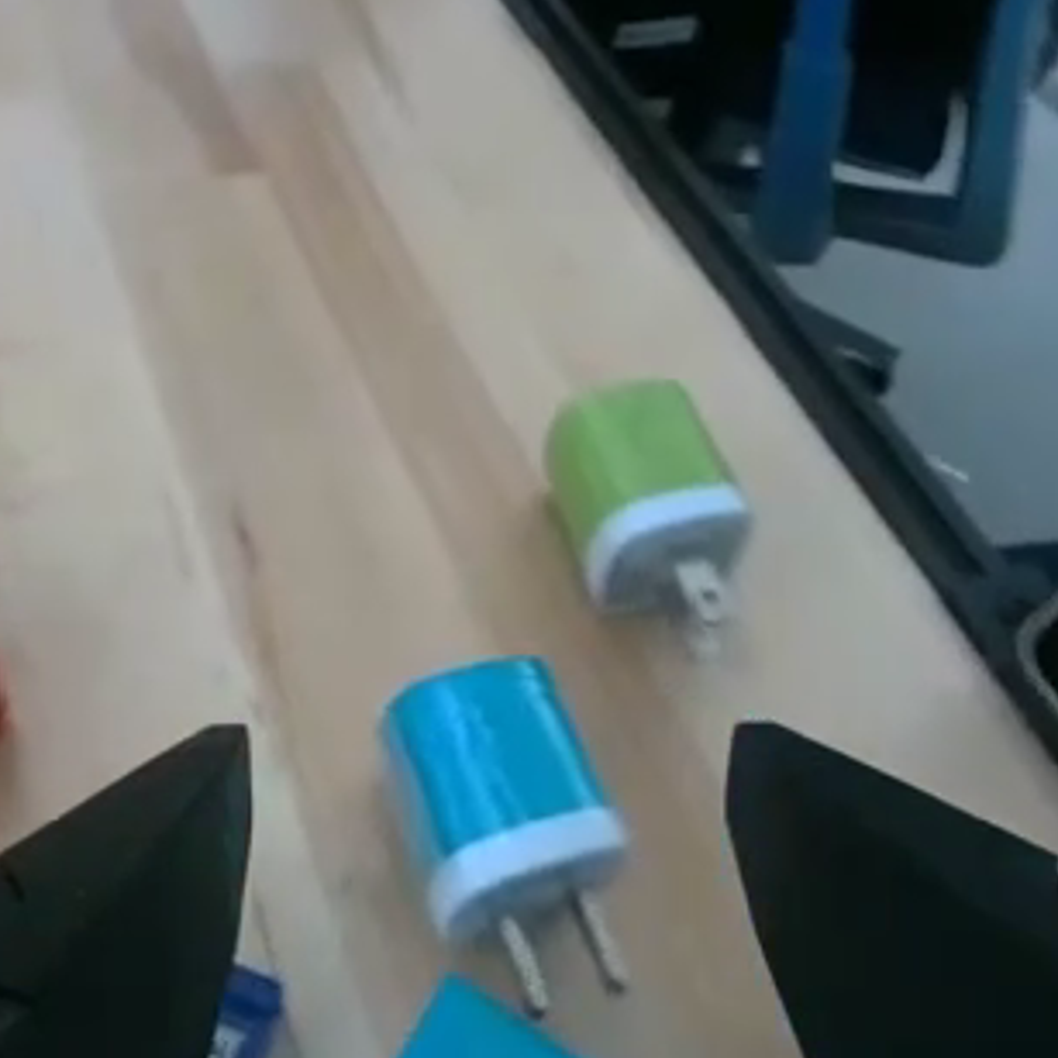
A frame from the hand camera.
Question: Could you tell me how long the green charger plug at (x=653, y=508) is in the real world?
Answer: I make the green charger plug at (x=653, y=508) about 0.053 metres.

Question: Give your best guess for how wide the green charger plug at (x=653, y=508) is.
Answer: Just about 0.031 metres.

Question: i need the depth for the green charger plug at (x=653, y=508)
Answer: Around 0.198 metres.

